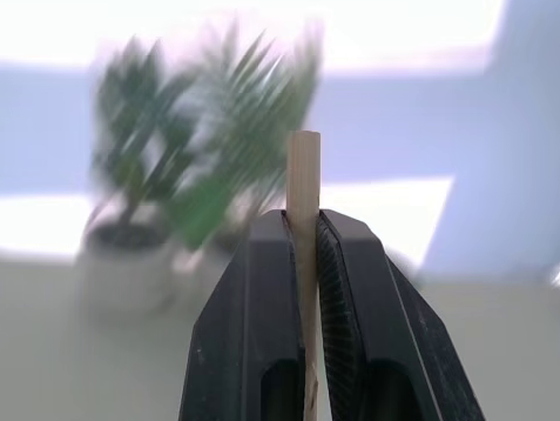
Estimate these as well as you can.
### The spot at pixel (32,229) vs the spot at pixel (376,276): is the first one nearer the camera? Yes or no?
no

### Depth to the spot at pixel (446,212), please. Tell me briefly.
Close to 868mm.

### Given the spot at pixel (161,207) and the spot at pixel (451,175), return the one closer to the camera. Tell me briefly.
The spot at pixel (161,207), it seems.

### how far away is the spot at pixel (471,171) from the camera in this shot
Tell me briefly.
Estimated at 836mm.

